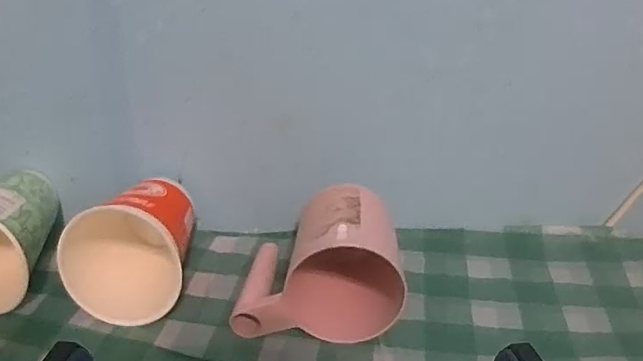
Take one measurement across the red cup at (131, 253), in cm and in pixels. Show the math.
Real size ≈ 8.5 cm
Edge pixels: (106, 203), (164, 316)
Size in the image = √((164 − 106)² + (316 − 203)²) = 127 px
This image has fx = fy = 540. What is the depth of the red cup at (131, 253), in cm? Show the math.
Distance = focal length × real size ÷ size in the image = 540 × 8.5 ÷ 127 = 36.1 cm
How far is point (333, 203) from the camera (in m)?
0.356
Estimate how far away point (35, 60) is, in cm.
40.0
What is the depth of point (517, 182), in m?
0.420
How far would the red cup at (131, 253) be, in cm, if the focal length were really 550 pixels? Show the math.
Distance = focal length × real size ÷ size in the image = 550 × 8.5 ÷ 127 = 36.8 cm
